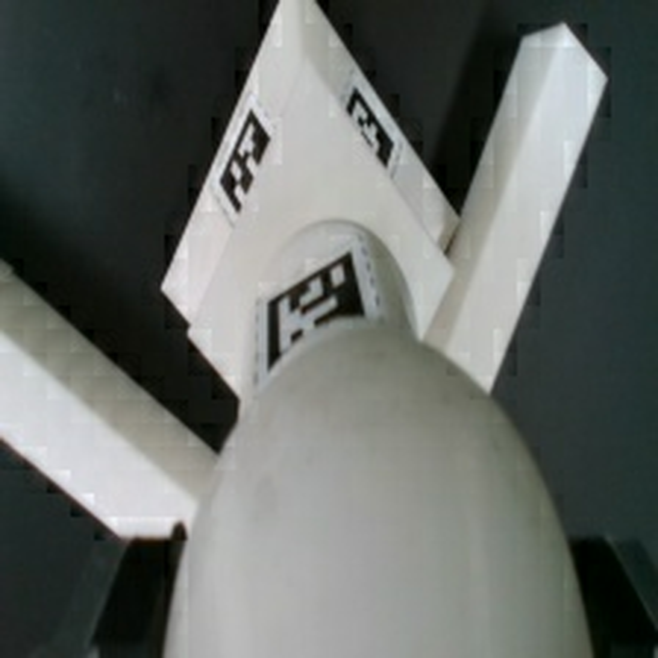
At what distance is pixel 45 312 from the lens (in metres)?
0.18

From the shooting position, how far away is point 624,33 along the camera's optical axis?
19.8 centimetres

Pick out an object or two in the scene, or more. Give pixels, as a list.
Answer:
- bulb (368, 486)

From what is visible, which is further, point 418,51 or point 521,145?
point 418,51

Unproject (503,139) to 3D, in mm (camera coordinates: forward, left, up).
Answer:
(184, -67, 41)

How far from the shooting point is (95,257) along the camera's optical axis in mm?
189

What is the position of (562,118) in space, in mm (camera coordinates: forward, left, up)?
(169, -83, 42)

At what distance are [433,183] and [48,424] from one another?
15.3 centimetres

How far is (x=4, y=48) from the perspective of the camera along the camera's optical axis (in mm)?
176

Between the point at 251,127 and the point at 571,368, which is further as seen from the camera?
the point at 571,368

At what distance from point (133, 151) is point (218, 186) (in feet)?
0.12

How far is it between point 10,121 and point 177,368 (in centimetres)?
8.2

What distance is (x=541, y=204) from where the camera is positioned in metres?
0.17

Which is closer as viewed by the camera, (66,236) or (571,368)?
(66,236)

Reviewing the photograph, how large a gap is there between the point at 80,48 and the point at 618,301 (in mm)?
237

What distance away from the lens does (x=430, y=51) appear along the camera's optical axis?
192 millimetres

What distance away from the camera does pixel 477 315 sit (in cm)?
17.6

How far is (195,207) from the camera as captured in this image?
190mm
